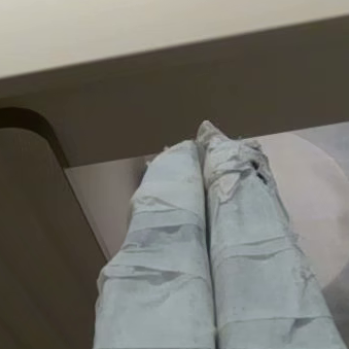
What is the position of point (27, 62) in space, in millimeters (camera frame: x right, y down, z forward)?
(-82, -61, 364)

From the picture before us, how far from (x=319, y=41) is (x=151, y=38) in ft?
0.298

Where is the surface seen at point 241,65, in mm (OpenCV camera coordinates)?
(37, -61, 374)

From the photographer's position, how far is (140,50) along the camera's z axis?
1.165ft

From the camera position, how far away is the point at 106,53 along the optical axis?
0.358m

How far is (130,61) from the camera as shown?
1.178 ft

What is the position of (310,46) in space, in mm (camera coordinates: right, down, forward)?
(75, -70, 370)

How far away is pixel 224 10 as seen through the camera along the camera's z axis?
1.196 ft

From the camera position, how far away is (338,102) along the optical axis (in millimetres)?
420

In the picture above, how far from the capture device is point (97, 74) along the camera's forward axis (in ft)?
1.192

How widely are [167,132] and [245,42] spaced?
8.0 cm

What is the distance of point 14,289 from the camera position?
55.4 cm

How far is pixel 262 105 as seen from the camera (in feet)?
1.337

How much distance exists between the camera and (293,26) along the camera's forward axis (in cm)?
35.2
